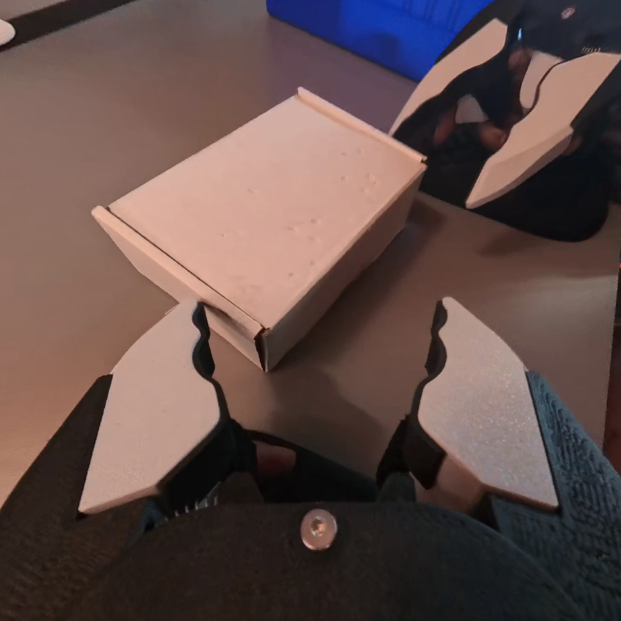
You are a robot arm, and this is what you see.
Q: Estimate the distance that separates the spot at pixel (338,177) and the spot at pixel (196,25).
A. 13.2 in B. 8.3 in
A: A
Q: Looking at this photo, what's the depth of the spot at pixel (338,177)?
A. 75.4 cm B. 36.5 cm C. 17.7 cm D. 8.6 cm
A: C
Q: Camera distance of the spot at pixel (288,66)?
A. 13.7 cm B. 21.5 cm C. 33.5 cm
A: C
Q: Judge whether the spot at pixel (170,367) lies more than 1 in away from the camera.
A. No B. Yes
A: B
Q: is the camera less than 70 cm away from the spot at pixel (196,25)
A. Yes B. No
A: A
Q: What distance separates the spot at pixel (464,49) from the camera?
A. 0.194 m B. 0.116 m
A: A
